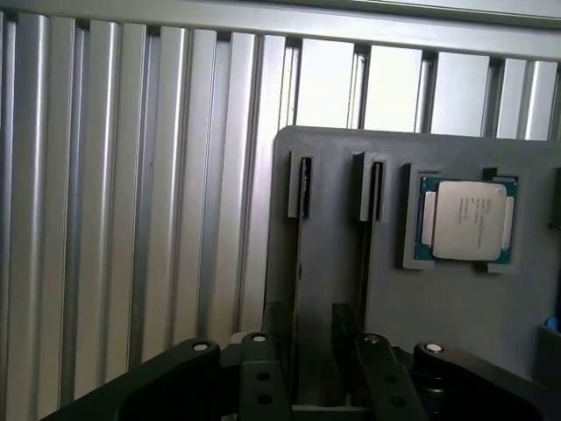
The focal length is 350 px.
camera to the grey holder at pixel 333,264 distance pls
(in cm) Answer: 19.8cm
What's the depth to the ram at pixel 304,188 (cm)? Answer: 17.5cm
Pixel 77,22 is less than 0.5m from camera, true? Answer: Yes
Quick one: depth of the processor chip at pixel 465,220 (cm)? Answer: 18.3cm
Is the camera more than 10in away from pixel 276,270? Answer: No
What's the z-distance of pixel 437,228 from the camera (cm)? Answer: 18.3cm
